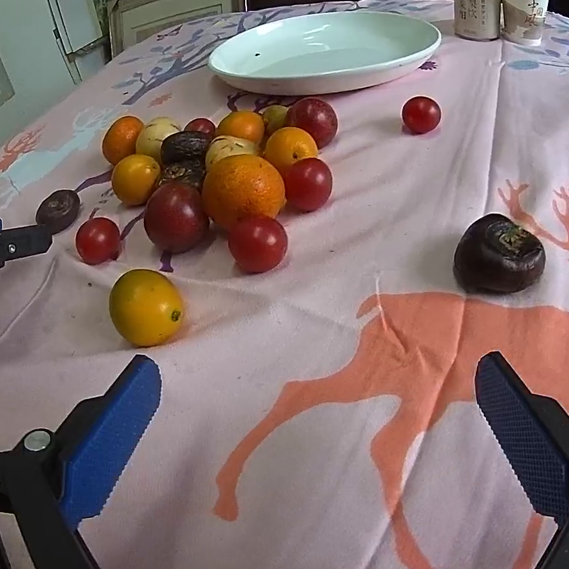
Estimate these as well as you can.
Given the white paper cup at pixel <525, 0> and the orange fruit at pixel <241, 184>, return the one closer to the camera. Going with the orange fruit.
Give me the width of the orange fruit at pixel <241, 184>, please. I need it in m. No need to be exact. The orange fruit at pixel <241, 184>: about 0.05 meters.
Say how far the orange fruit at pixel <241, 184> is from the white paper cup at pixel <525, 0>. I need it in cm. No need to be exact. I'd say 44 centimeters.
